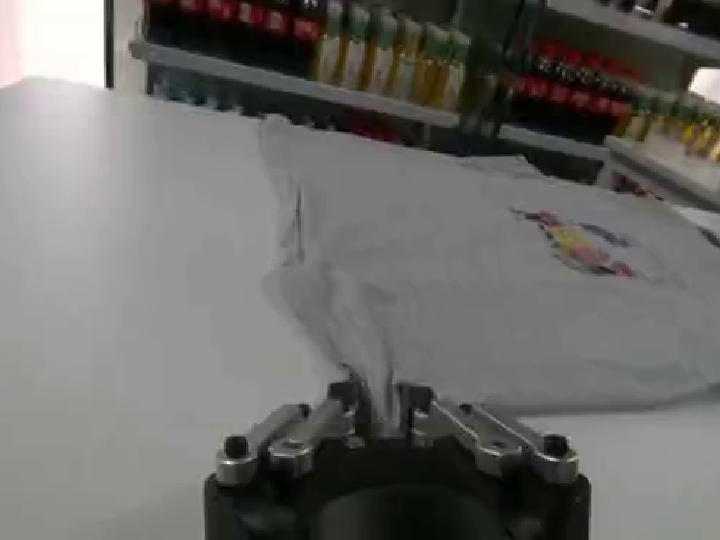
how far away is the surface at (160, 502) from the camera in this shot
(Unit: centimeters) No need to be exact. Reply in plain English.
Somewhere near 16 centimetres.

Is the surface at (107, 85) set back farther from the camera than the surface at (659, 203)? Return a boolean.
true

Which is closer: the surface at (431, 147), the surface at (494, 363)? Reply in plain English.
The surface at (494, 363), I think.

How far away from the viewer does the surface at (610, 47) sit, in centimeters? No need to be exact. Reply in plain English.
170 centimetres from the camera.

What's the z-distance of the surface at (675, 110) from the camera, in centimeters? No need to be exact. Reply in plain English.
Its depth is about 153 centimetres.

